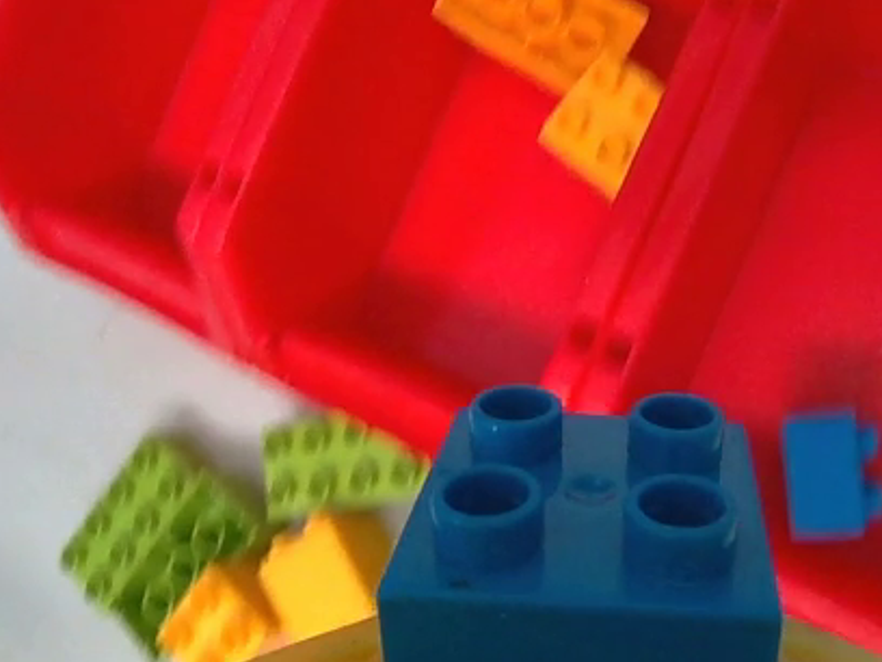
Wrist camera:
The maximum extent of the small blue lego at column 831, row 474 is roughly 1.3 inches.
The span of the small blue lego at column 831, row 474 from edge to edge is 0.8 inches.
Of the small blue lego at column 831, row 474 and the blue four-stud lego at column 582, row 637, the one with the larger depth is the small blue lego.
